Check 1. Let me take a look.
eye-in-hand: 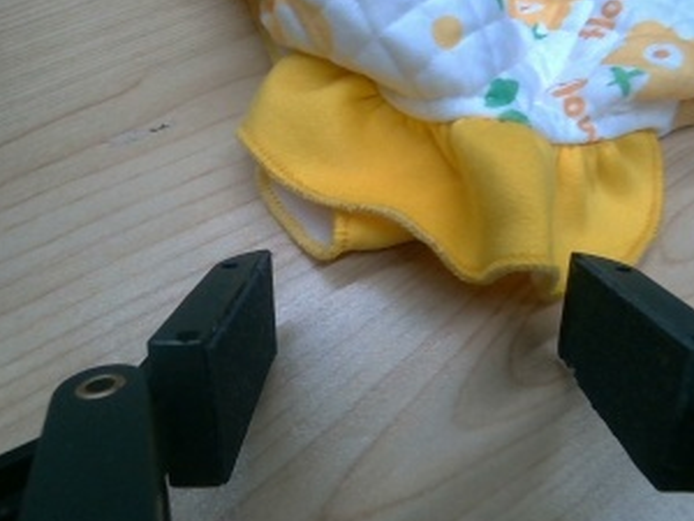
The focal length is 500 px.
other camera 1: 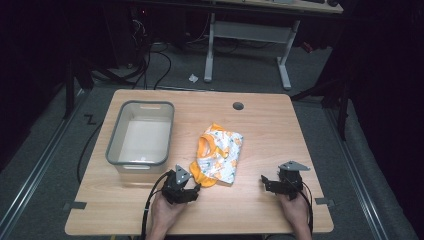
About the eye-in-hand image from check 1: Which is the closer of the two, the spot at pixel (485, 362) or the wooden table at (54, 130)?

the spot at pixel (485, 362)

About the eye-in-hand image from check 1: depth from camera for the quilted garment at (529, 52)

5.0 in

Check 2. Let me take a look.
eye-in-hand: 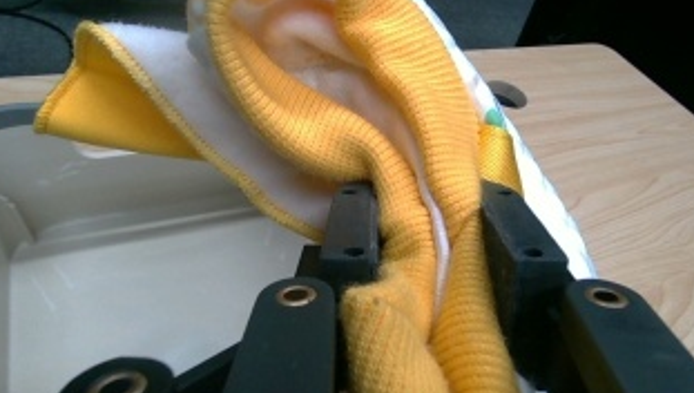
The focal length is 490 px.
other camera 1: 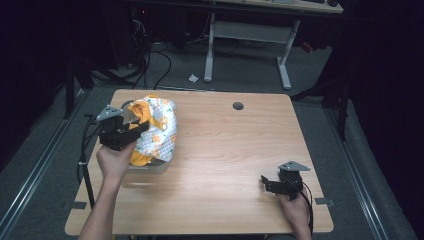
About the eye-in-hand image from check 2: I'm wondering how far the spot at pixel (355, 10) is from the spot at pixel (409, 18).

0.5 in

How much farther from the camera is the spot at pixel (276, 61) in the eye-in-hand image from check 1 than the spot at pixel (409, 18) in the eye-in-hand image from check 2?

1.4 in

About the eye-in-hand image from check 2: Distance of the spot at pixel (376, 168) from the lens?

3.9 in

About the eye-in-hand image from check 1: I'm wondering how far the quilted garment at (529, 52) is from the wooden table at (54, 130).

5.1 in

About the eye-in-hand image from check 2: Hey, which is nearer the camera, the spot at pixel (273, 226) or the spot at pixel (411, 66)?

the spot at pixel (411, 66)

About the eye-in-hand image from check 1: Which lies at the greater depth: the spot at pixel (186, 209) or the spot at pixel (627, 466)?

the spot at pixel (186, 209)

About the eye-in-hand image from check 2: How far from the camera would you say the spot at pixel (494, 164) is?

4.4 in

